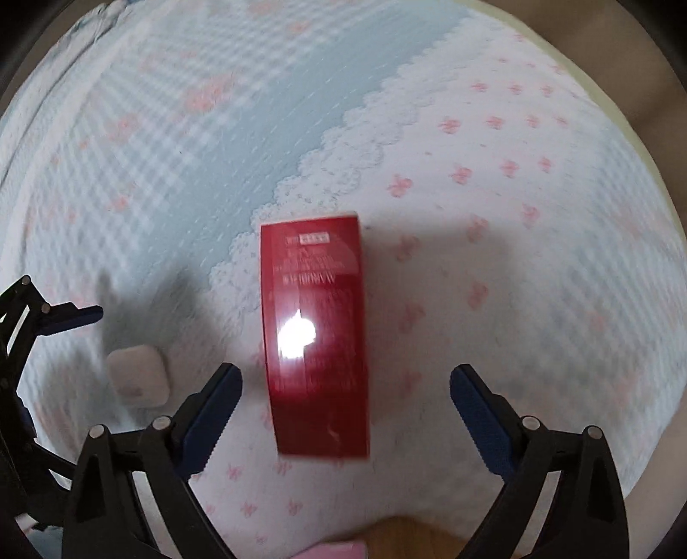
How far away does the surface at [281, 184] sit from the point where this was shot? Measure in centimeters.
13.6
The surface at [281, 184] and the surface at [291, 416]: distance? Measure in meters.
0.118
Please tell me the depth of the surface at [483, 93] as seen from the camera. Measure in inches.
5.1
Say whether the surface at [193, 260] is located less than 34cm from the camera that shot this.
yes
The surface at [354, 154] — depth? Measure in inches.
5.3
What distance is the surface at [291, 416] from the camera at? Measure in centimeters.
8.8
